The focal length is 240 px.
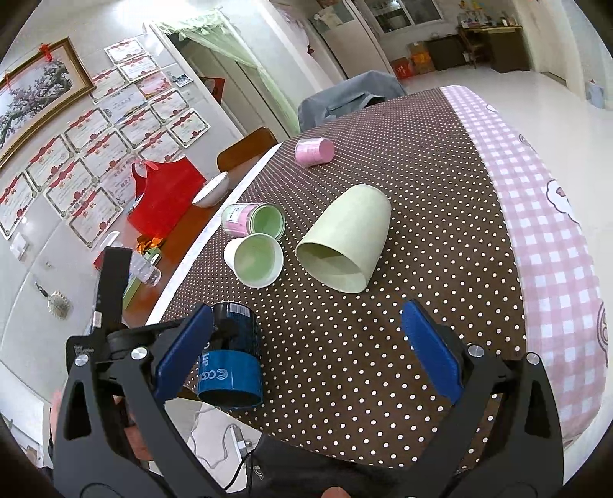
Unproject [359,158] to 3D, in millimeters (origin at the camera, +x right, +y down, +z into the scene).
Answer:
(104, -155, 442)

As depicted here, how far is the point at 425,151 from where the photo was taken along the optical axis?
341 millimetres

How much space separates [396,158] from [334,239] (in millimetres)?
260

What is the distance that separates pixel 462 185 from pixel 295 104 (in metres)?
2.41

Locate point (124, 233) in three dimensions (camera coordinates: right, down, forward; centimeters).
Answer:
(-90.5, -1.5, 91.1)

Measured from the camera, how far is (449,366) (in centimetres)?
6.4

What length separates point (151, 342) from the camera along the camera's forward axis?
0.13m

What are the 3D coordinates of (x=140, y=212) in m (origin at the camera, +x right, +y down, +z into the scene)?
(-0.732, -0.108, 0.845)

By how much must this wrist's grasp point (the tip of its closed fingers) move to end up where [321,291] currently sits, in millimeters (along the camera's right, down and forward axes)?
(15, 26, 139)

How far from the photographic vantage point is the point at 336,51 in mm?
2822

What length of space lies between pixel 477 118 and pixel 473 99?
124 mm

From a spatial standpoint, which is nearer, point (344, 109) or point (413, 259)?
point (413, 259)

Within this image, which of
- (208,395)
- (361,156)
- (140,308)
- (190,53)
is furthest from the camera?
(190,53)

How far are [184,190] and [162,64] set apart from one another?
1.06 metres

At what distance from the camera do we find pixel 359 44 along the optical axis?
2628mm

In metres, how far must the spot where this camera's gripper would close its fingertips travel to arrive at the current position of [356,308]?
0.11

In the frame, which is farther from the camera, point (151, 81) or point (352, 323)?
point (151, 81)

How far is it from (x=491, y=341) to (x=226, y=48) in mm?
2447

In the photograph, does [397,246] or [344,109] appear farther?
[344,109]

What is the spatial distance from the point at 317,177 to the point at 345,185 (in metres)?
0.10

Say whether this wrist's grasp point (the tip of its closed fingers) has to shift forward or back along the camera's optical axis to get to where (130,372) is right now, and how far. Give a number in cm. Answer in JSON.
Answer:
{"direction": "back", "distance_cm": 7.8}

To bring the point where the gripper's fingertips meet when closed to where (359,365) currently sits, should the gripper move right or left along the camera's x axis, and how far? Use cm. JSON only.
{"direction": "right", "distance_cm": 4.5}

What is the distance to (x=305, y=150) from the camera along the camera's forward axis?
0.49m

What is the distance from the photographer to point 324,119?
0.94 meters

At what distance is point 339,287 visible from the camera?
0.25m

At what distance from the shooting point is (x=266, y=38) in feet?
5.69

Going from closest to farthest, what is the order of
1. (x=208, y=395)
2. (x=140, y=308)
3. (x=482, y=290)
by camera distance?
(x=482, y=290)
(x=208, y=395)
(x=140, y=308)
